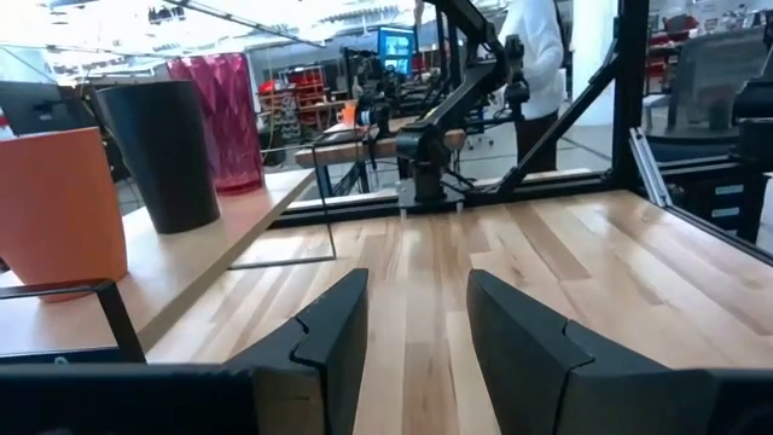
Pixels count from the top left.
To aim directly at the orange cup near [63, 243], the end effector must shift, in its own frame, down.
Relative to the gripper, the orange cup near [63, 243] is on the left.
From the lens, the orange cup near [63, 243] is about 23.4 centimetres away.
